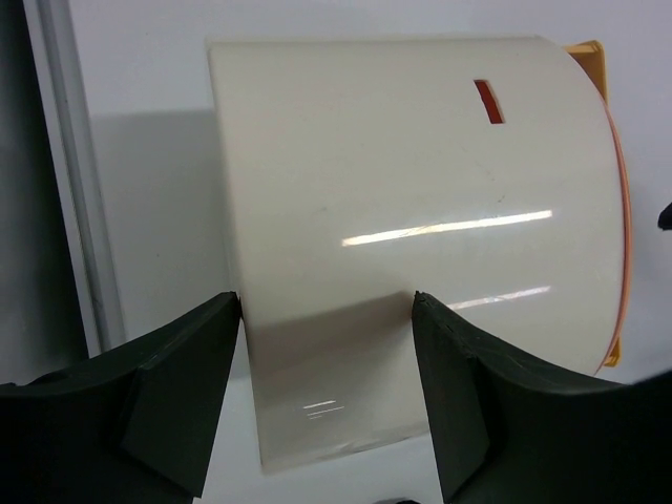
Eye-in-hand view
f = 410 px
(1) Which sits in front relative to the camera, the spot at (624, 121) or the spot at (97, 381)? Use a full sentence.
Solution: Between the spot at (624, 121) and the spot at (97, 381), the lens is nearest to the spot at (97, 381).
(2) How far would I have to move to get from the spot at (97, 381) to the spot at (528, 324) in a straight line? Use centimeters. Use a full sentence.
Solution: Measured in 3D, the distance from the spot at (97, 381) to the spot at (528, 324) is 15.2 cm.
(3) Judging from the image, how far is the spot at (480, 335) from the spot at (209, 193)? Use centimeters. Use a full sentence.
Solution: Going straight from the spot at (480, 335) to the spot at (209, 193) covers 30.9 cm.
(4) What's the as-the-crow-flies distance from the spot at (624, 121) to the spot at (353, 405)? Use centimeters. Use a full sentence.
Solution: The distance from the spot at (624, 121) to the spot at (353, 405) is 53.2 cm.
